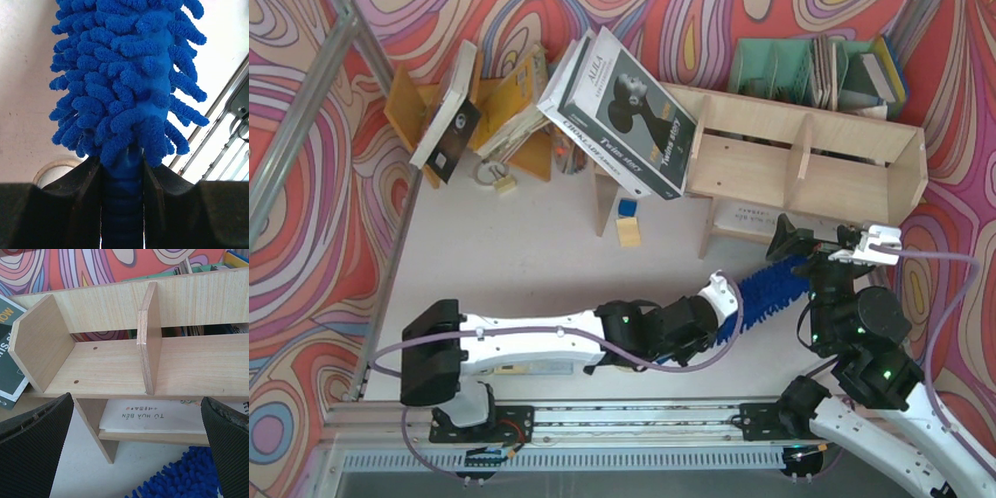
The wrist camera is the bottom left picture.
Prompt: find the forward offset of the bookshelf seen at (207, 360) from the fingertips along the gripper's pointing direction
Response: about 14.5 centimetres

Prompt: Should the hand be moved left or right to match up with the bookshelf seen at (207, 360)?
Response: right

